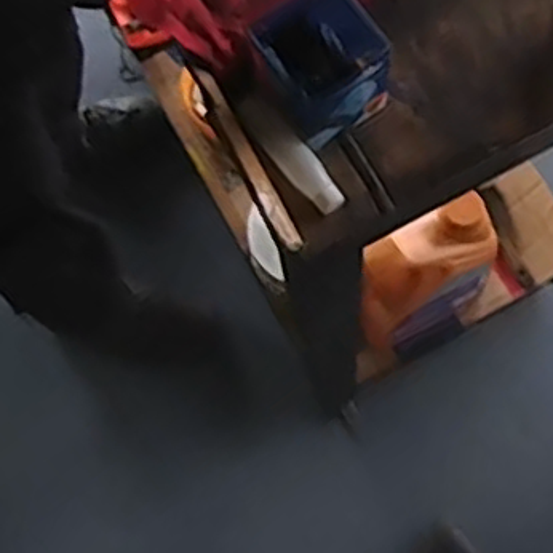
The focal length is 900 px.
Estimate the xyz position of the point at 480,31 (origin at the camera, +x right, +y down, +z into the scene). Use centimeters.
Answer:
(15.8, -18.9, 67.9)

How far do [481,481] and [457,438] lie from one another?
0.069m

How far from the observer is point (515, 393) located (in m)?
1.341

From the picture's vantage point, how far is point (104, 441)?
4.500ft

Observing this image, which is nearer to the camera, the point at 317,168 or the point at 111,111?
the point at 317,168

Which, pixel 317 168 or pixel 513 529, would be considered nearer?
pixel 317 168

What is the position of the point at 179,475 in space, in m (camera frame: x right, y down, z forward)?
(-0.140, 0.292, 1.365)

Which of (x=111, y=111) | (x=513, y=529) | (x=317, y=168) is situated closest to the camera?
(x=317, y=168)

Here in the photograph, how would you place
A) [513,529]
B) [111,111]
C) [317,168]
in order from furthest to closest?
[111,111], [513,529], [317,168]

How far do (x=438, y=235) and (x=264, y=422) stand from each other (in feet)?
1.440

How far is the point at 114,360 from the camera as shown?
1377 mm

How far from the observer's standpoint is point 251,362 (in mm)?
1383

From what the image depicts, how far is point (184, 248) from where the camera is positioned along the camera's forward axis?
4.562ft

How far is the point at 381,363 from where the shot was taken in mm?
1284

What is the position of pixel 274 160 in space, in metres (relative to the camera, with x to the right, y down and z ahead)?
(-0.001, -0.083, 0.643)

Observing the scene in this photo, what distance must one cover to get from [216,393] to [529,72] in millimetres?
826

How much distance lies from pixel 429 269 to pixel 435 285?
0.106ft

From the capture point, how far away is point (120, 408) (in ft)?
4.513

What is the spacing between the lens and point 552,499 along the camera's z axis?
4.238ft

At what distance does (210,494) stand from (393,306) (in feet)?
1.361

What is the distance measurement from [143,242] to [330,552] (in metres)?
0.528

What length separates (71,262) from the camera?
1.149m
